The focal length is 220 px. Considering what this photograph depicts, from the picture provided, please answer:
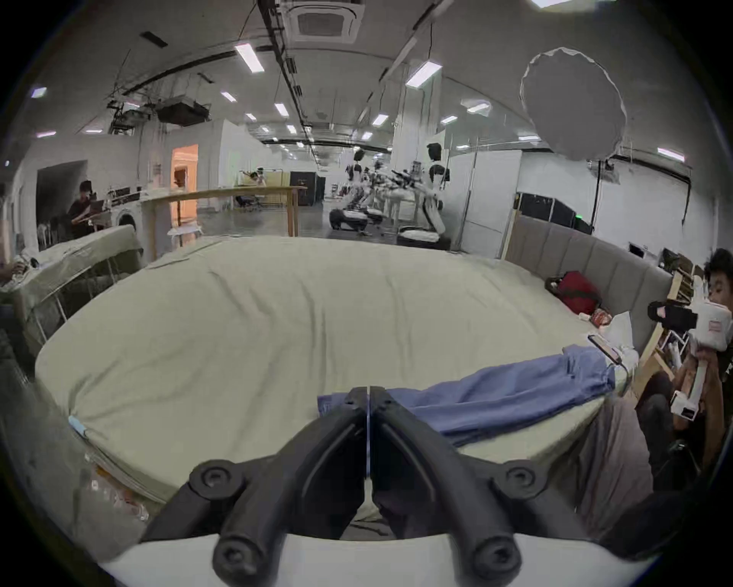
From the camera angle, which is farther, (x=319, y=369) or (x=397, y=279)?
(x=397, y=279)

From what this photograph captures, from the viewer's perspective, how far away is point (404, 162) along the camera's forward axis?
5154mm

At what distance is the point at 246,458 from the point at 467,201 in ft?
12.909

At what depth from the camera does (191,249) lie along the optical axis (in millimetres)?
772

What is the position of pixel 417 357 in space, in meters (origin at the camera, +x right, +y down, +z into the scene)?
(0.088, 0.111, 0.362)

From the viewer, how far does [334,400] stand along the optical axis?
0.243 meters

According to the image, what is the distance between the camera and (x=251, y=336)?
1.144 ft

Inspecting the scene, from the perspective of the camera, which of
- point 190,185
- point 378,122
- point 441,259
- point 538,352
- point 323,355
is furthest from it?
point 378,122

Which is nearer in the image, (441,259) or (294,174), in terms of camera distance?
(441,259)

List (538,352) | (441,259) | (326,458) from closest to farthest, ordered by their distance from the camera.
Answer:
1. (326,458)
2. (538,352)
3. (441,259)

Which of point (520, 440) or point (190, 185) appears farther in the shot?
point (190, 185)

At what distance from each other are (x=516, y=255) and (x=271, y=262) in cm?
142.8

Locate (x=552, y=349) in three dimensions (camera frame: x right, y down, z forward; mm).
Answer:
(483, 143, 416)

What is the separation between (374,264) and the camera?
81.6cm

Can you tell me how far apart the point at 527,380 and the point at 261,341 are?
0.463 metres

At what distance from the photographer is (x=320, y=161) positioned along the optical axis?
666.7cm

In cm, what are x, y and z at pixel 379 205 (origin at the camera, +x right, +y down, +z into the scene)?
(31.4, -217.6, 503.6)

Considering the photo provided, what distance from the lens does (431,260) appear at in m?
0.993

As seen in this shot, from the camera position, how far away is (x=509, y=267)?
3.716ft

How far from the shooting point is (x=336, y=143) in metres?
6.635

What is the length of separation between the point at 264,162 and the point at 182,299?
322.12 inches

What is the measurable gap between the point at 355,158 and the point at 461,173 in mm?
1920

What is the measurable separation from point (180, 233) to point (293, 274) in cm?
132.7
